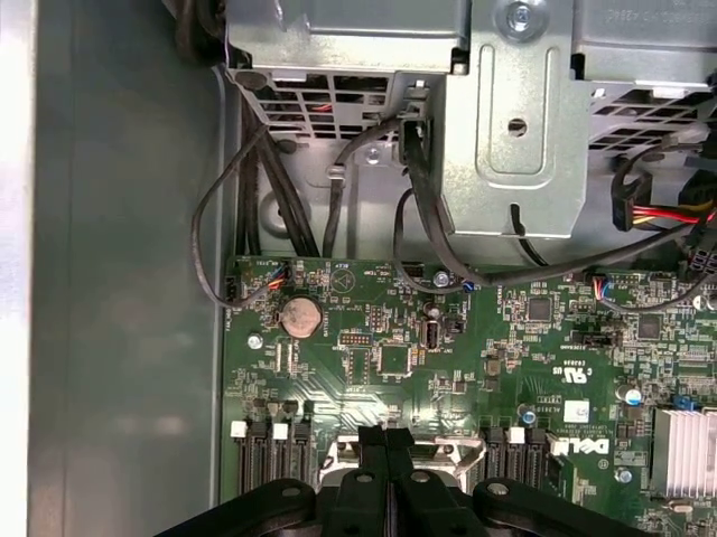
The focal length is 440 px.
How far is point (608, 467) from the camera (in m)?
0.231
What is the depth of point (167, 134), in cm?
16.1
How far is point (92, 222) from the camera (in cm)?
11.6
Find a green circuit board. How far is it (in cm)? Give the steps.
Position in the image: (454, 366)
Opposite edges: (224, 379), (665, 406)
Apparent span = √((665 − 224)² + (406 − 379)²) = 442 px
True span ≈ 23.1 cm
Depth = focal length × true span ÷ apparent span = 440 × 23.1 ÷ 442 = 23.0 cm
